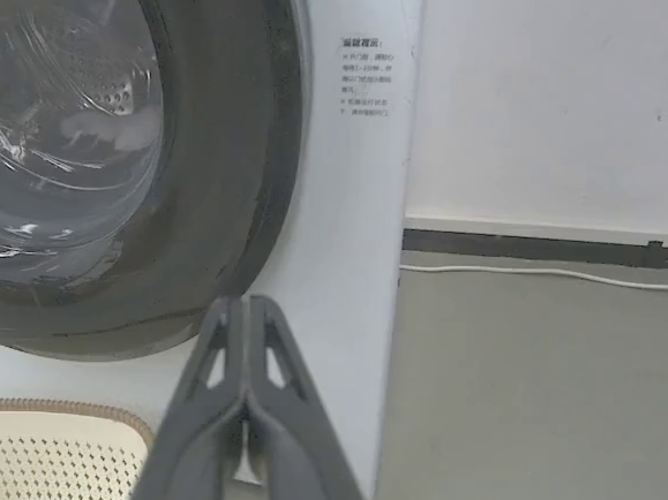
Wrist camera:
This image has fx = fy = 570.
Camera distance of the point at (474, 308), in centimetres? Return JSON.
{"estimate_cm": 91.8}
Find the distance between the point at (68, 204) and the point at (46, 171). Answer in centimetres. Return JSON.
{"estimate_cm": 3.4}
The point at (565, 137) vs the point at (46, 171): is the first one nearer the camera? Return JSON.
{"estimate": false}
